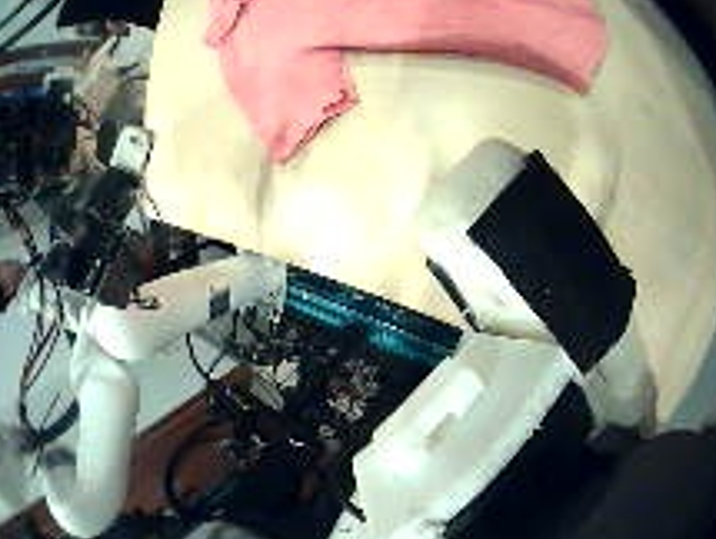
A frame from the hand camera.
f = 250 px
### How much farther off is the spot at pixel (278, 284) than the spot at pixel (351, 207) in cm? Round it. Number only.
12

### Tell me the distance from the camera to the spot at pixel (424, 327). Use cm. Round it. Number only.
40

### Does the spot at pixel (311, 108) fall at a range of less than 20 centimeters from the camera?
No.

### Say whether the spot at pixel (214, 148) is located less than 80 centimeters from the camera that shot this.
Yes.

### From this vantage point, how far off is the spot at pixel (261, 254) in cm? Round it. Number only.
45

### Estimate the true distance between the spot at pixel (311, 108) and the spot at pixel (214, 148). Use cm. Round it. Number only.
22

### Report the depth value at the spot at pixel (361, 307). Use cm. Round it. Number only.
44

